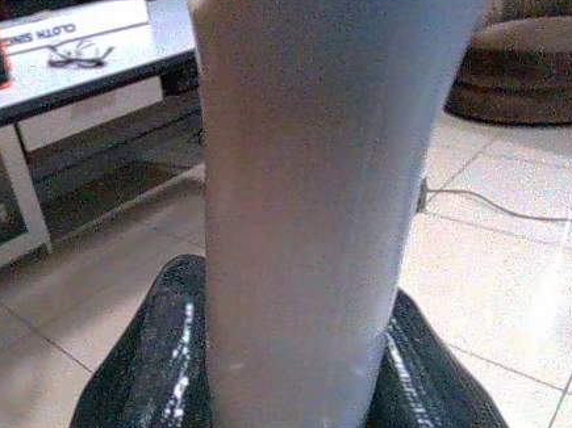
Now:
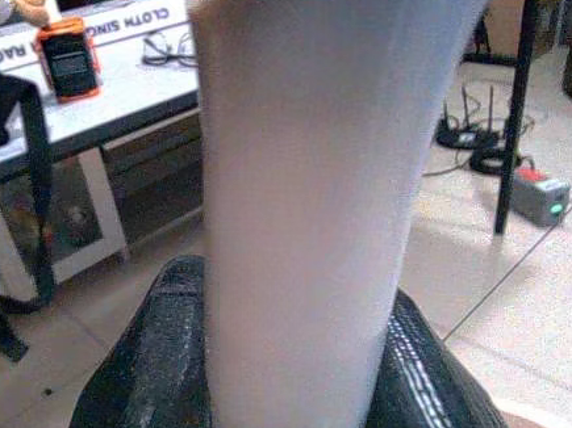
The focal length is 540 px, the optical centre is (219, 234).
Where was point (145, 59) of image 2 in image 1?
[51, 62]
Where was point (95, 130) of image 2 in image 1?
[7, 109]
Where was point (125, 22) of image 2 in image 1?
[37, 35]
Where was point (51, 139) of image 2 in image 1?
out of view
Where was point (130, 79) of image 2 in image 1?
[39, 76]
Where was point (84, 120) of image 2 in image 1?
out of view
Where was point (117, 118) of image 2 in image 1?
[24, 102]
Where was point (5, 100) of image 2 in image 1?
out of view
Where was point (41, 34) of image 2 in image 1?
out of view
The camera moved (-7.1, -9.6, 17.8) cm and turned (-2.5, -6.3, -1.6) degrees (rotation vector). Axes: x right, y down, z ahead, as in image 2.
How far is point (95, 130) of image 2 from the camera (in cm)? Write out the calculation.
In image 1: (7, 109)
Lens distortion: small
With the camera's turn undone = (7, 109) rotated by (2.5, 6.3, 1.6) degrees = (75, 84)
Disparity in y = 84 - 130 = -46 px
Pixels from centre = 84 - 234 = -150 px
Depth = (focal length × move down - pixels from centre × move ahead) / disparity = (540 × (-9.6) - (-150) × 17.8) / (-46) = (-5184 - (-2670)) / (-46) = -2514 / (-46) = 54.7 cm
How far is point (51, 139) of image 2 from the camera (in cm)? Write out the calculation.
In image 1: out of view, so can't triangulate
Depth by eye ≈ 52.1 cm
